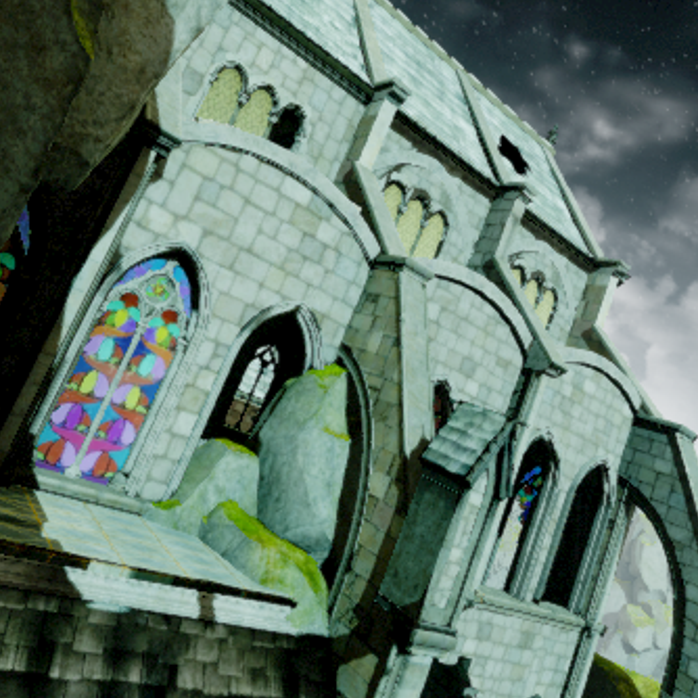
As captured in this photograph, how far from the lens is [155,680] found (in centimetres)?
980

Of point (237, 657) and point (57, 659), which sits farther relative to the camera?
point (237, 657)

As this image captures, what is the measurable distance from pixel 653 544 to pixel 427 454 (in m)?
83.0

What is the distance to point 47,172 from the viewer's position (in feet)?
23.5

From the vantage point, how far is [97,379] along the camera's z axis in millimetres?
27848

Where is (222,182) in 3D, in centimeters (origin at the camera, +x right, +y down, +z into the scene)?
(-244, -325, 1257)

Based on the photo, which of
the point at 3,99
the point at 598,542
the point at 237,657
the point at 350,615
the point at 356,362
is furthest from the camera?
the point at 598,542

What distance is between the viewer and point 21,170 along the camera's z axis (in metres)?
5.16

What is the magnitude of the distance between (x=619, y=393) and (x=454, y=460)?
40.0 ft

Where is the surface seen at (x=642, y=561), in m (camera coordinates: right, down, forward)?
(34.43, 24.09, 83.38)

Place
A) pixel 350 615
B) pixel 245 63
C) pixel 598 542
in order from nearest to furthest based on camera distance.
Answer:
pixel 350 615, pixel 245 63, pixel 598 542

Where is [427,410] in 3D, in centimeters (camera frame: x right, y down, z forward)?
(149, 108, 1300)

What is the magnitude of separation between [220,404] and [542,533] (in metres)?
16.1

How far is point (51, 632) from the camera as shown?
29.9 ft

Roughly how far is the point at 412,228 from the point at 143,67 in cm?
2386

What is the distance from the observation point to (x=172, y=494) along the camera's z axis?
13210 mm

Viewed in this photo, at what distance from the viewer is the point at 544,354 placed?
59.0 ft

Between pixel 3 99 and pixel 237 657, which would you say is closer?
pixel 3 99

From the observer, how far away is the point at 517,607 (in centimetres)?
1913

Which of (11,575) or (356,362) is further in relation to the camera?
(356,362)

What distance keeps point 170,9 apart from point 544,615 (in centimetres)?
1835

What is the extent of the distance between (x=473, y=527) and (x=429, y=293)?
6.50 metres

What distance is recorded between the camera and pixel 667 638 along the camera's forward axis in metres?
78.6
